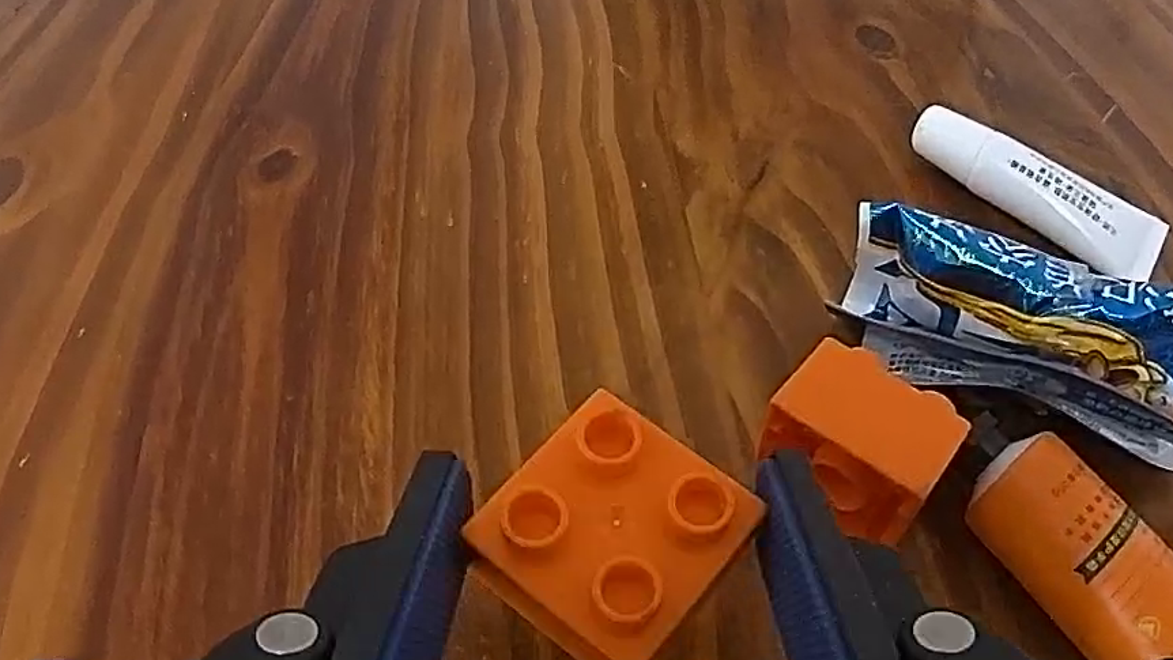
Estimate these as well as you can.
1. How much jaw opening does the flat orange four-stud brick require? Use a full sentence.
Edge to edge, the flat orange four-stud brick spans 3.0 cm.
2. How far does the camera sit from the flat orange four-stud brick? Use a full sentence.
Judging by eye, the flat orange four-stud brick is 10.6 cm from the camera.
